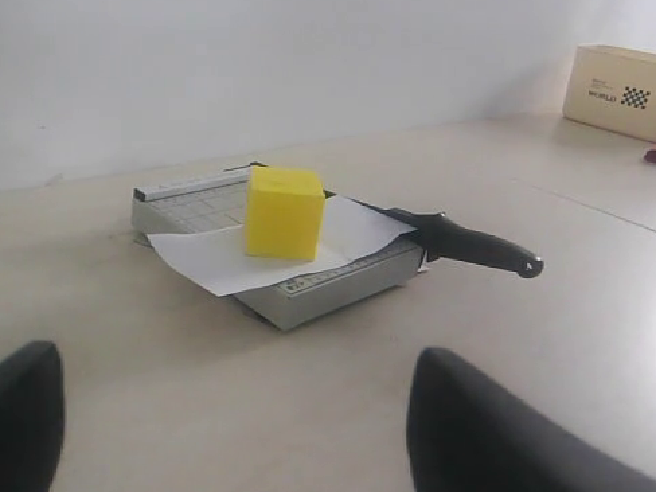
Question: in the photo, which way should the gripper shift sideways to get in line with the paper located at (213,260)?
Answer: left

Question: Quick check: is the hand left or right of the yellow cube located at (284,196) in the frame?
Answer: left

